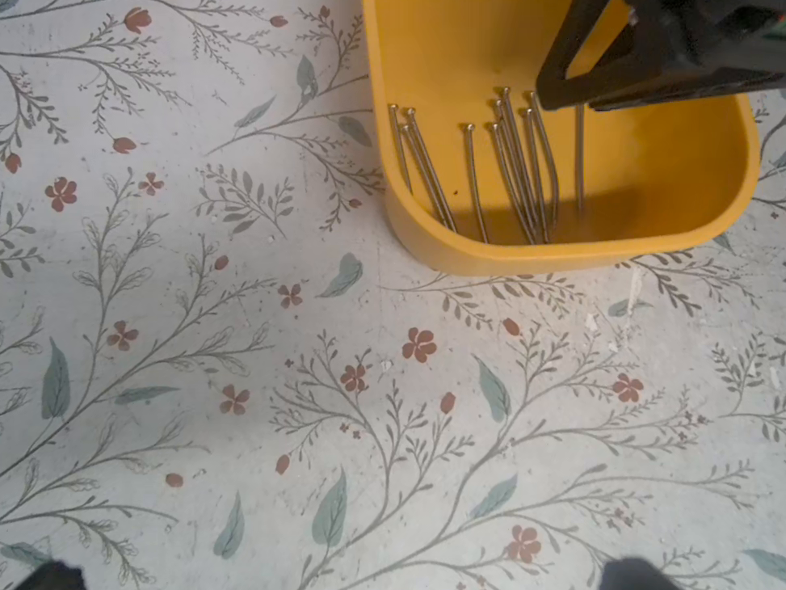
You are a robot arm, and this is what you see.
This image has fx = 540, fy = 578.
gripper advance needed to reach the nails at (473, 178) (cm):
21.9
side shift to align with the nails at (473, 178) (cm; use signs: + is right):
7.3
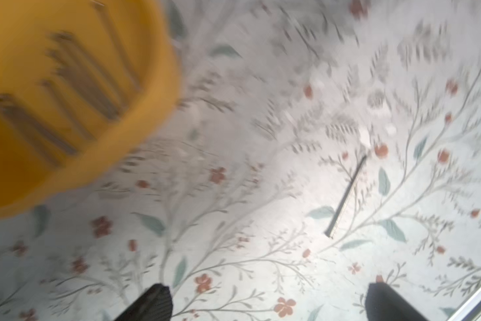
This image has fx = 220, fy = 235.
gripper advance needed to reach the nail at (346, 195) (cm):
10.1
side shift to align with the nail at (346, 195) (cm; count right as positive):
7.1
